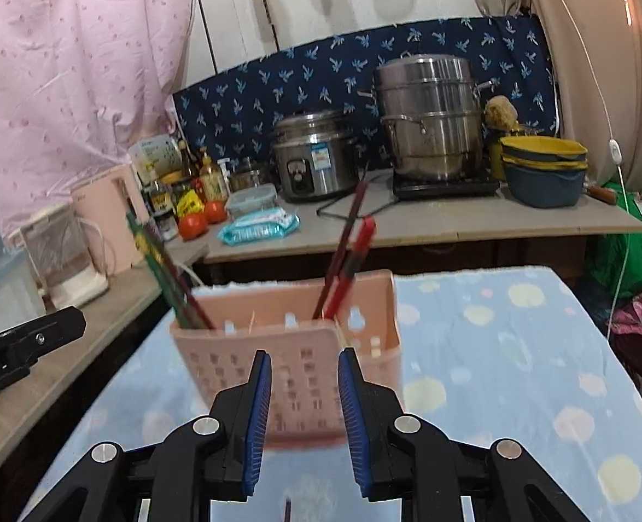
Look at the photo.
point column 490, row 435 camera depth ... 257 mm.
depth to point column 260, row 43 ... 1139 mm.
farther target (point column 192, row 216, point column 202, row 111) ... Point column 202, row 111.
